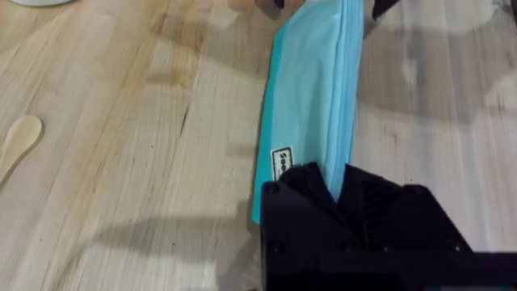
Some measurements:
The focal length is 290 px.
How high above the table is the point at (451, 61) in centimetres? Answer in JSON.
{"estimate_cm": 0.0}

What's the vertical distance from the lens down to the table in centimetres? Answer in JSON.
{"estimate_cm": 25.9}

